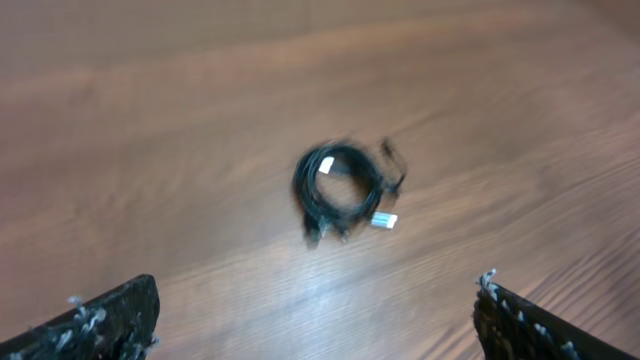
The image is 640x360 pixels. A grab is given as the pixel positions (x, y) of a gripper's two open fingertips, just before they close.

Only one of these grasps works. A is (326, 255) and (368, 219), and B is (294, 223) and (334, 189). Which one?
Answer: B

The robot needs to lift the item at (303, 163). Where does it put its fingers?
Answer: [[289, 172], [325, 183]]

